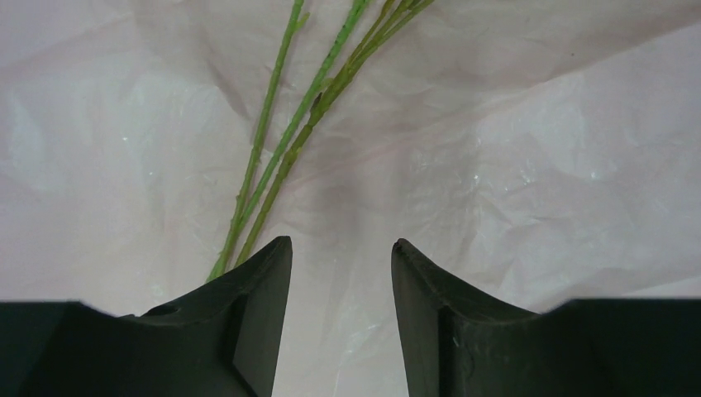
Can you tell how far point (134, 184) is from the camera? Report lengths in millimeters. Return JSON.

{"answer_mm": 250}

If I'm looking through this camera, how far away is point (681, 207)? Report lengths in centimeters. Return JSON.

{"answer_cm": 21.3}

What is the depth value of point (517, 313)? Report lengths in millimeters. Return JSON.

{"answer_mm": 79}

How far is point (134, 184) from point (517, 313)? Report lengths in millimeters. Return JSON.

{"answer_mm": 256}

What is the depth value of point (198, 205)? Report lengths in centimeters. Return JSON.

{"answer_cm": 25.4}

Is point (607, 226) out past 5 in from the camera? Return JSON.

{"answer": true}

